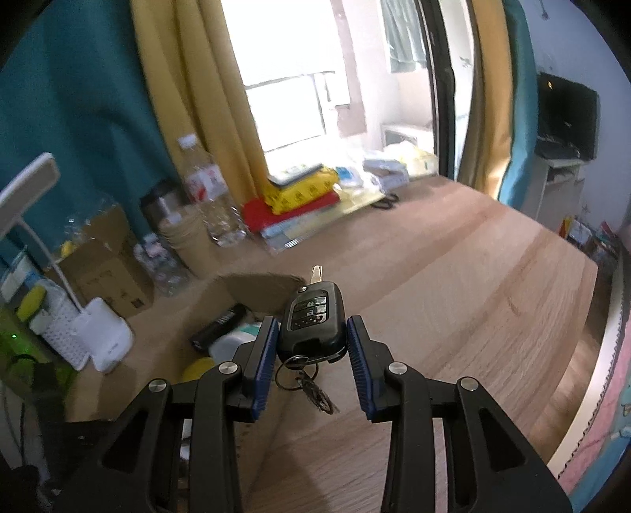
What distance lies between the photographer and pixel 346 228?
0.418m

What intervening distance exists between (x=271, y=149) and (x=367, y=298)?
202.6cm

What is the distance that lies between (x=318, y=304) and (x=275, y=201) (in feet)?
1.105

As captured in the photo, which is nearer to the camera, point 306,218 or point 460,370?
point 460,370

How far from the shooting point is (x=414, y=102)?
5.931 feet

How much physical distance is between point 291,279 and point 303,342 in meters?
0.147

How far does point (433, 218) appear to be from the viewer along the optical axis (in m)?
0.382

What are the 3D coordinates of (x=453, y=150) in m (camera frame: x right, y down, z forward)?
(0.628, -0.474, 0.868)

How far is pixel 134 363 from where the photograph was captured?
0.904 ft

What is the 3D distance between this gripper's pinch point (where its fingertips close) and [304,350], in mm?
24

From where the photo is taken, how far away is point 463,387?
6.1 cm

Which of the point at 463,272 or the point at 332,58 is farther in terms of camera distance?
the point at 332,58

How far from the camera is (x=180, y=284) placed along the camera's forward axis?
378mm

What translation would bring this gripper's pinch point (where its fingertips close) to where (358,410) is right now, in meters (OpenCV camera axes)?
(0.043, 0.106, 0.064)

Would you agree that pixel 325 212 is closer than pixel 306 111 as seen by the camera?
Yes

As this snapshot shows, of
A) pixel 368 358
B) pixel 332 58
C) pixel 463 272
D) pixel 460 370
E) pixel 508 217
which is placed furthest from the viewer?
pixel 332 58

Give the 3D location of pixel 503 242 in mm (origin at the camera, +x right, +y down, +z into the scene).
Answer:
(304, -25, 296)

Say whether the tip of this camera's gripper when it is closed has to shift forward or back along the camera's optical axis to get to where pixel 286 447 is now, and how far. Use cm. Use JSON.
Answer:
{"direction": "forward", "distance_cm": 4.7}

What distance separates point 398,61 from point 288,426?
1.945 meters

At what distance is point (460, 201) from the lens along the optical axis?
1.319 feet

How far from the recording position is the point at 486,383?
170mm

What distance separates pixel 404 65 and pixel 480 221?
62.62 inches

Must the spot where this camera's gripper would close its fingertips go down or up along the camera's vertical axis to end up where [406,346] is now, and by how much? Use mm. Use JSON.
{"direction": "down", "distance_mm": 57}

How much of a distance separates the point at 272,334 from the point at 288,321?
1.7cm

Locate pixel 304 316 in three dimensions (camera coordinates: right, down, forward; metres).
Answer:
(-0.003, 0.029, 0.119)

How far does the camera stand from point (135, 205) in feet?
1.230

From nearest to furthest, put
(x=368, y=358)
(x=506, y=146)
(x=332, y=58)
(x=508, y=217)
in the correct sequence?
(x=368, y=358)
(x=508, y=217)
(x=506, y=146)
(x=332, y=58)
